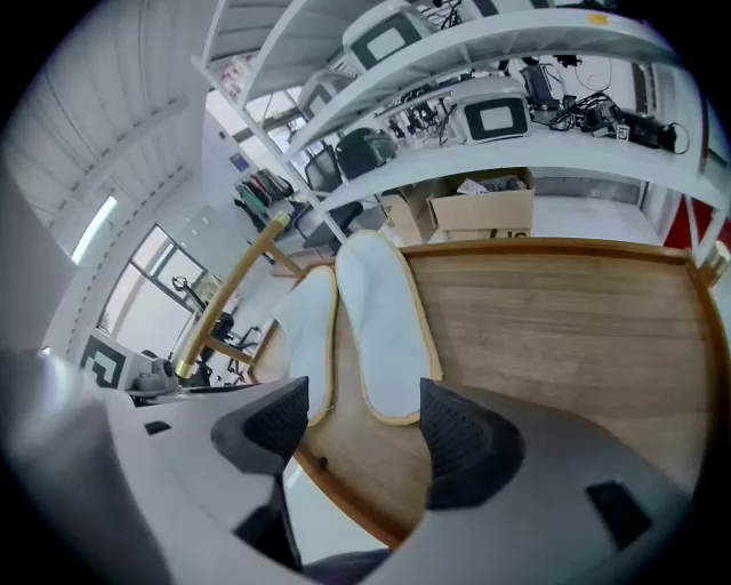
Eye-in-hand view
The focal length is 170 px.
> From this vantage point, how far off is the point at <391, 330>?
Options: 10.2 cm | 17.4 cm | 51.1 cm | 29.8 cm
17.4 cm
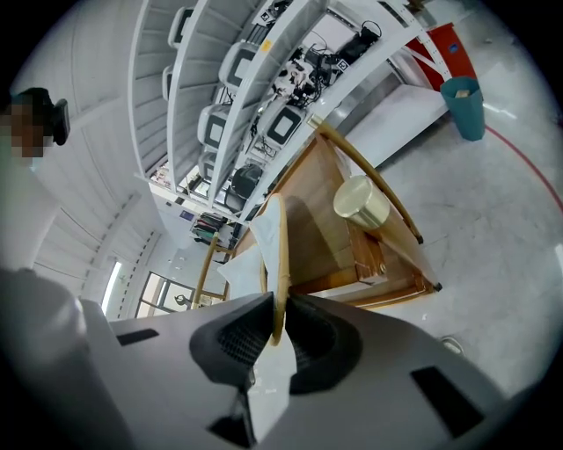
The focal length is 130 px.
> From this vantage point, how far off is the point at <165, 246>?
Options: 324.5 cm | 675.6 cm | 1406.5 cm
324.5 cm
